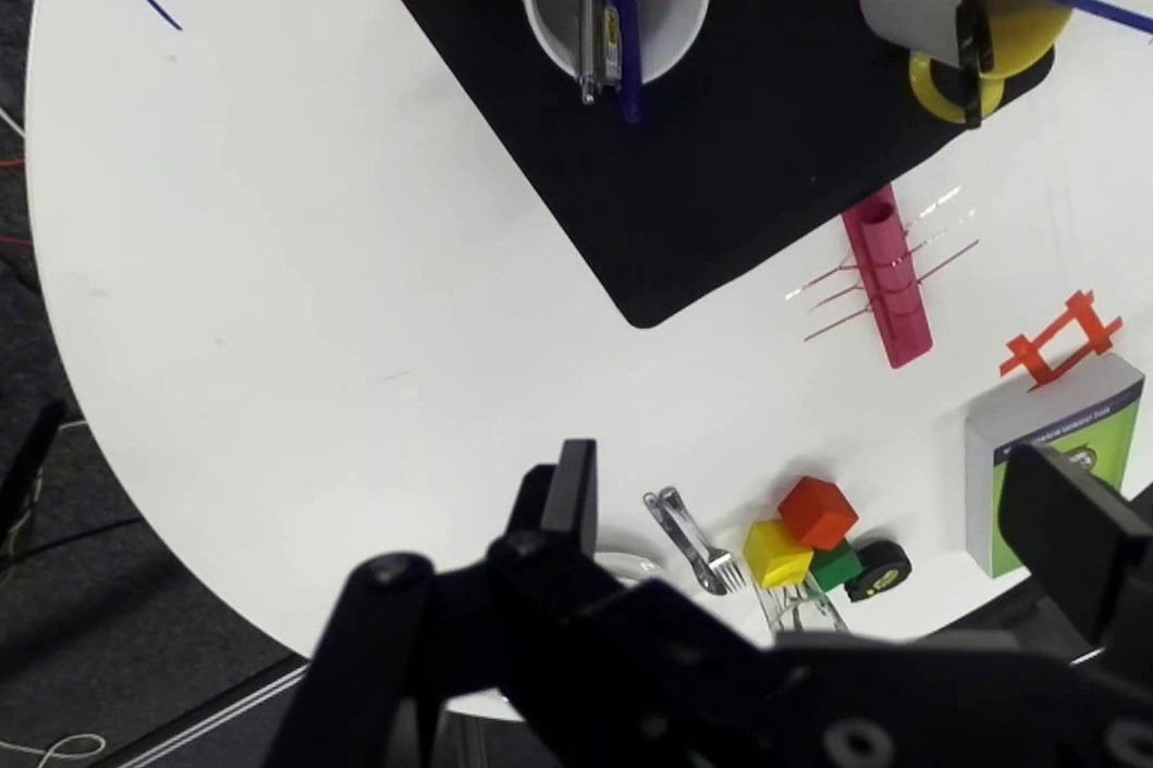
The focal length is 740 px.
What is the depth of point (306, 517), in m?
0.60
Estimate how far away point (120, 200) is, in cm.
42.3
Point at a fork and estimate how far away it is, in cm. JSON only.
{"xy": [704, 541], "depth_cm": 77.0}
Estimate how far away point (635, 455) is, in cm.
66.7
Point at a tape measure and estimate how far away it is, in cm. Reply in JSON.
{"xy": [881, 569], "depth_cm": 85.0}
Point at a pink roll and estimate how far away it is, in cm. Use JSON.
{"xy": [892, 267], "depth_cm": 58.8}
